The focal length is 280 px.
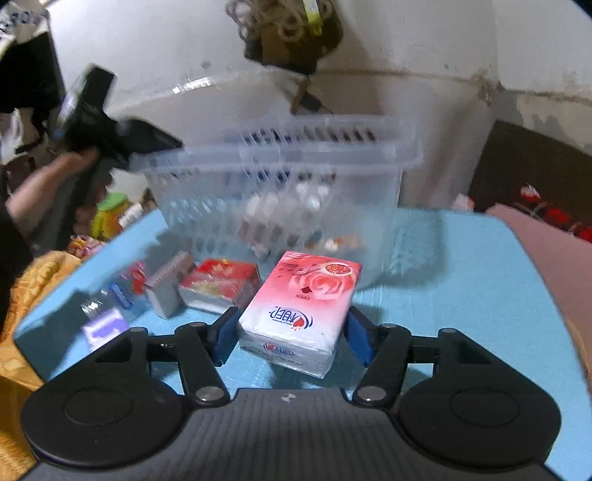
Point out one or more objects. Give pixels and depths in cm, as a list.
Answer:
- red packet (221,285): 21.7 cm
- basket (281,177): 18.5 cm
- pink-and-white tissue pack (303,307): 11.8 cm
- mat (462,296): 20.6 cm
- brush (166,289): 21.4 cm

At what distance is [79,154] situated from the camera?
0.180 m

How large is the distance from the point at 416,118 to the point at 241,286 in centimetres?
98.9

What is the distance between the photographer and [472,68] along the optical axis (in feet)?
2.476

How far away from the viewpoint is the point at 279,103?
856mm

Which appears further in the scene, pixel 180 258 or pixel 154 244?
pixel 154 244

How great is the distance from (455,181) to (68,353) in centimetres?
129.4

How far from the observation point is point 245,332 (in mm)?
113

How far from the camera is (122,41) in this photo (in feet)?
2.153

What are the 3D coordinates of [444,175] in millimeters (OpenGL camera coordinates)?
(630, 305, -1008)

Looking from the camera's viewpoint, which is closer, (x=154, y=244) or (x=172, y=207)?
(x=172, y=207)

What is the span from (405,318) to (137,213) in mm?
1034

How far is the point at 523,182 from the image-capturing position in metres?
0.703

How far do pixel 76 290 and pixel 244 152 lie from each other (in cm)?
27.8

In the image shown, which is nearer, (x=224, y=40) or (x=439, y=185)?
(x=224, y=40)

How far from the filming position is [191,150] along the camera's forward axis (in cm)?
19.5

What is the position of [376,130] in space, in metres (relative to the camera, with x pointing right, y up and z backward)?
(0.093, 0.134, -0.284)

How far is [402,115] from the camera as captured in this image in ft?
2.906
